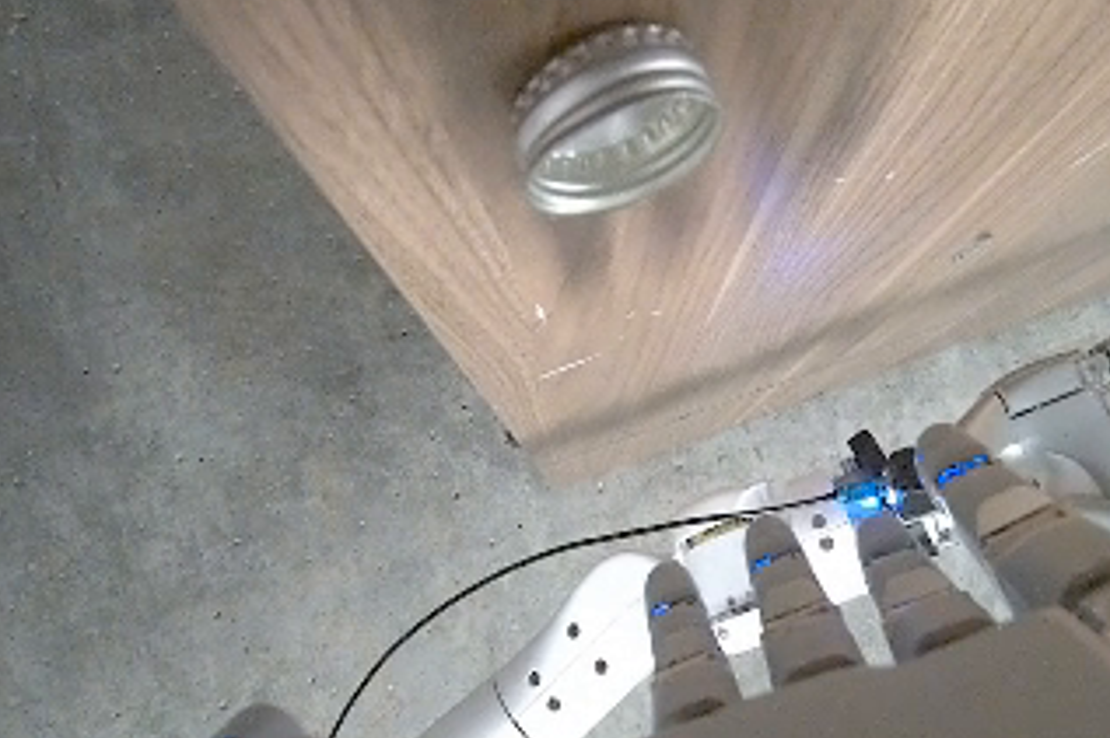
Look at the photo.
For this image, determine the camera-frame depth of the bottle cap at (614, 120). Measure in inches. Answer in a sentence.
In this image, the depth of the bottle cap at (614, 120) is roughly 5.1 inches.

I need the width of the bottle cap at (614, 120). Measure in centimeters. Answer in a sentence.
The true width of the bottle cap at (614, 120) is 3.4 centimeters.

